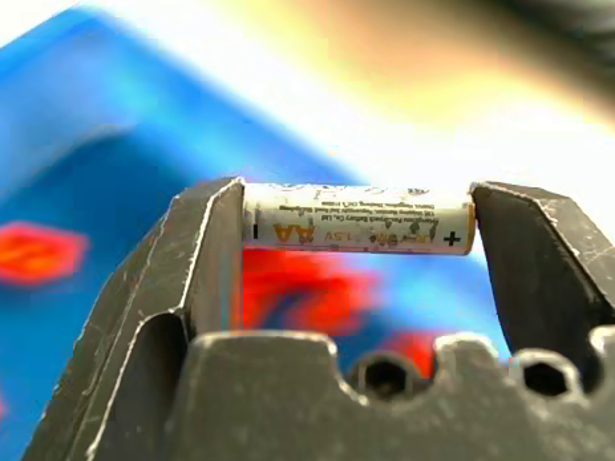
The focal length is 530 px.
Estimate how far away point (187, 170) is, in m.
0.229
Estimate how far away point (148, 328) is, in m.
0.061
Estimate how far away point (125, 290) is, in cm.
6.7
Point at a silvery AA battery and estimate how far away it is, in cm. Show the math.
Location: (359, 231)
Edge pixels: (357, 251), (359, 186)
Apparent size = √((359 - 357)² + (251 - 186)²) = 65 px
Real size ≈ 1.3 cm
Depth = focal length × real size / apparent size = 530 × 1.3 / 65 = 10.6 cm
